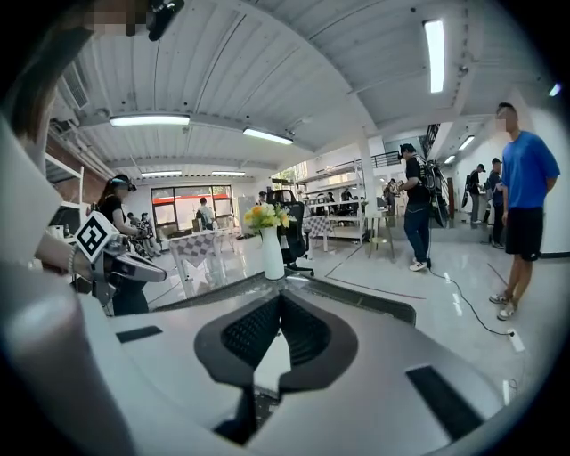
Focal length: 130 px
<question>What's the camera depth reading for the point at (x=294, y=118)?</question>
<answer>237 centimetres, roughly.</answer>
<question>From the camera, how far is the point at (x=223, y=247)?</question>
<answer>The depth is 422 centimetres.</answer>
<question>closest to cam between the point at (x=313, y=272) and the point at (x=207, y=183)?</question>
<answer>Pretty sure it's the point at (x=313, y=272).</answer>
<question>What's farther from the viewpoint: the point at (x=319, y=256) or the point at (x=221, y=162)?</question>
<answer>My answer is the point at (x=221, y=162).</answer>
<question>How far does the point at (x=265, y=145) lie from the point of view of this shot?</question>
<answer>That's 344 centimetres.</answer>
